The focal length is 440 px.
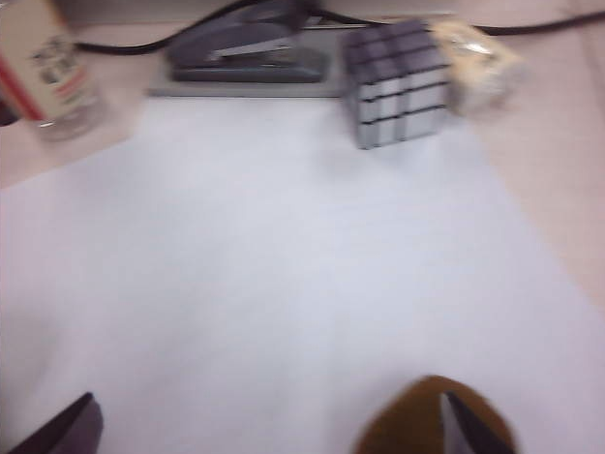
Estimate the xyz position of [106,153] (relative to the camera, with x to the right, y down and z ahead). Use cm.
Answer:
(-15.4, -5.8, 35.0)

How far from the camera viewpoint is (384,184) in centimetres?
29.8

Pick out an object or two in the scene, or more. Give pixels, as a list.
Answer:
- kiwi (420,421)

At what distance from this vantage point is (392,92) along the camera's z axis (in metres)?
0.28

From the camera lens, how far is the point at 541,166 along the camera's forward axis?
291mm

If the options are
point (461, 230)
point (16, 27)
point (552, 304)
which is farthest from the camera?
point (16, 27)

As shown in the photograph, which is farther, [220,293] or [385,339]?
[220,293]

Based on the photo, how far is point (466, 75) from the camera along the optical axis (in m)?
0.31

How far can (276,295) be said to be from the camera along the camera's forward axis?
261 mm

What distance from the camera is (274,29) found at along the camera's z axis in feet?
1.09

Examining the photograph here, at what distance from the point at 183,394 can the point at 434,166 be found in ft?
0.69

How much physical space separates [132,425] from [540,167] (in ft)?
0.95

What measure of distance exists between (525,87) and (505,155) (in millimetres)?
73

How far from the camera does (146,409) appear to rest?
23.4 centimetres

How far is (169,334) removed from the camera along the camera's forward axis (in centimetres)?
25.6

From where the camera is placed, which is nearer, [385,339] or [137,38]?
[385,339]

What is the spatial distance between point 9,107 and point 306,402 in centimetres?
37.4

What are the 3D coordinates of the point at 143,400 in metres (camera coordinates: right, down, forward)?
(-0.084, 0.092, 0.237)
